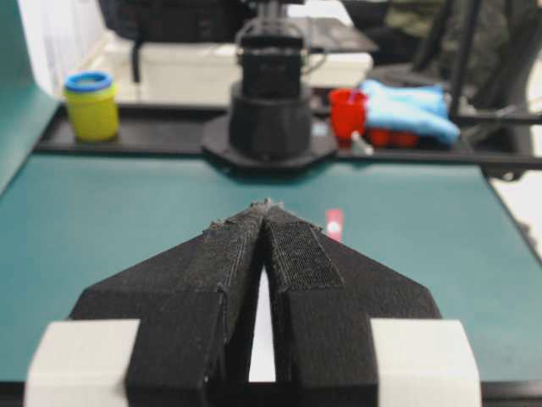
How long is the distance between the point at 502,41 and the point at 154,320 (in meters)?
1.368

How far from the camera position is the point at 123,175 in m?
0.761

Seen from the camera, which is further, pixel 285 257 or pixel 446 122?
pixel 446 122

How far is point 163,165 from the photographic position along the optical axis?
0.790 m

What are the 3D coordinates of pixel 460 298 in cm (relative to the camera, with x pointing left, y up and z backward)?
(-20.6, -10.2, -55.7)

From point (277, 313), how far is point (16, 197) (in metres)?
0.711

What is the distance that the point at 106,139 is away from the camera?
852 mm

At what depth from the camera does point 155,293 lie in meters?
0.066

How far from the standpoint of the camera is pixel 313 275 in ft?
0.237

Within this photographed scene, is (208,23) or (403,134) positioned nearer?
(403,134)

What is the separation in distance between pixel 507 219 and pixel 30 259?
1.906ft

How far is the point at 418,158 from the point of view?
0.817 m

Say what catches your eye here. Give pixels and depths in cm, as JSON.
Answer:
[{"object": "spoon handle", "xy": [334, 225], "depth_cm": 65.3}, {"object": "yellow jar", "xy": [90, 105], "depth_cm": 81.1}, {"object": "red cup", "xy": [347, 113], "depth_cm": 84.3}]

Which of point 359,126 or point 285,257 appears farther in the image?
point 359,126

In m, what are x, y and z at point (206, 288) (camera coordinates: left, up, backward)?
(0.007, -0.011, -0.068)

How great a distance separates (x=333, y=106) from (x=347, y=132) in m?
0.048

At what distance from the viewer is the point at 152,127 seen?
896 mm

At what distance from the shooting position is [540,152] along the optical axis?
4.403 feet
